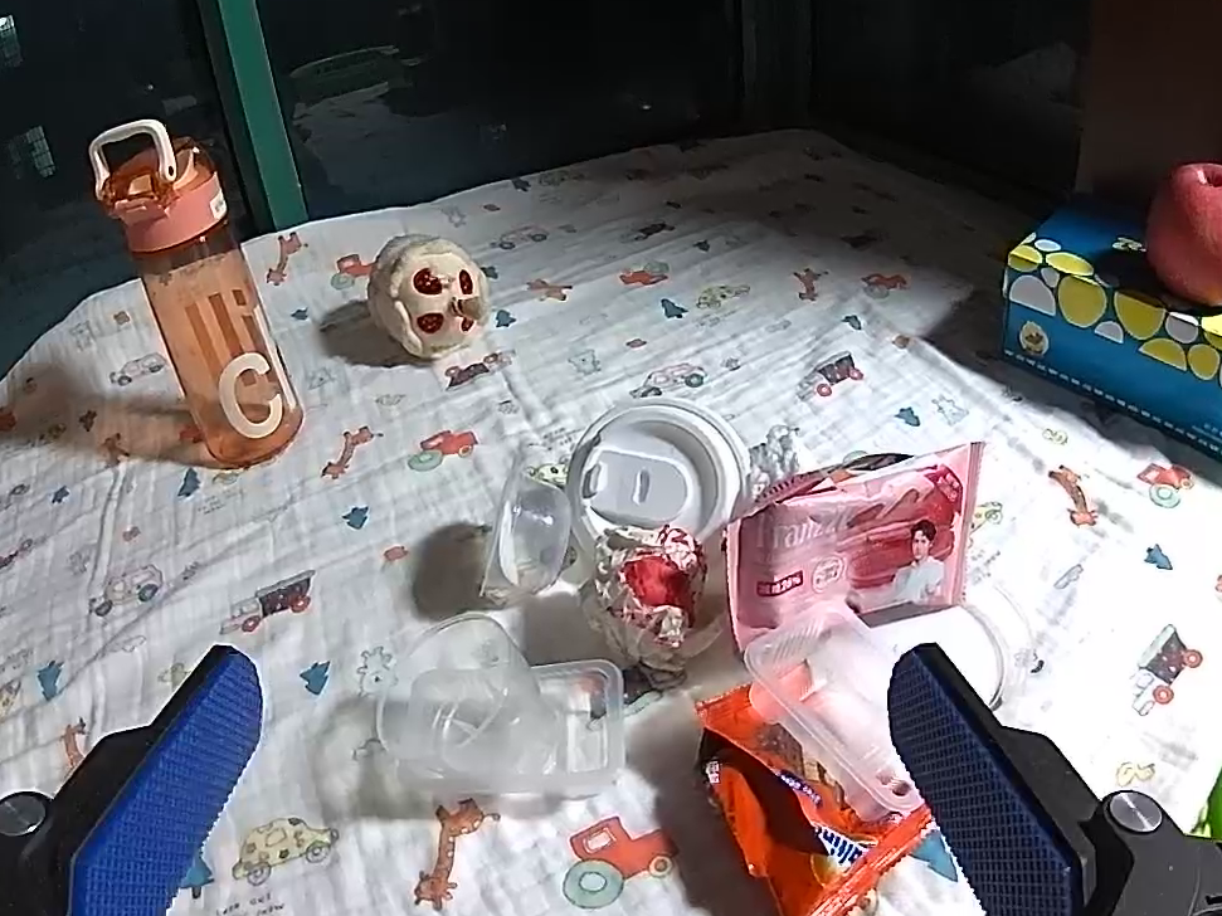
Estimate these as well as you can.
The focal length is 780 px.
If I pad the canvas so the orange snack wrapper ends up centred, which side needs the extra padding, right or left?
right

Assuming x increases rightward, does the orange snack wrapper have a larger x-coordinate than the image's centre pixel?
yes

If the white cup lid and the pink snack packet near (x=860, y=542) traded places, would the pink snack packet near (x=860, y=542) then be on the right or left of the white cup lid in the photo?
left

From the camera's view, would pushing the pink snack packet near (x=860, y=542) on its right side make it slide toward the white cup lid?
yes

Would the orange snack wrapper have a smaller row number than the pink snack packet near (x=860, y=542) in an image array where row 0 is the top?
no

